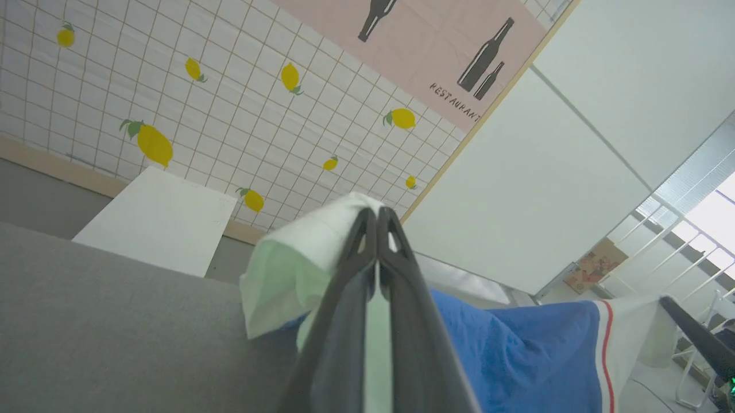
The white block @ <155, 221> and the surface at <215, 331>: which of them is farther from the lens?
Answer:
Comparing how far the white block @ <155, 221> and the surface at <215, 331> are from the camera, the farther is the white block @ <155, 221>.
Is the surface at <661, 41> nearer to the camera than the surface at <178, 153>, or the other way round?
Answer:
Of the two, the surface at <178, 153> and the surface at <661, 41>, the one nearest the camera is the surface at <178, 153>.
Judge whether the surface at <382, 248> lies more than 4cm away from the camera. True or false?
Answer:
true
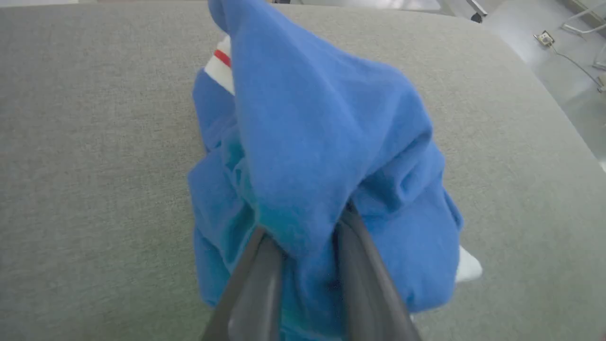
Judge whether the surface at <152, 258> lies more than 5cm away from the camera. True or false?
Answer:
true
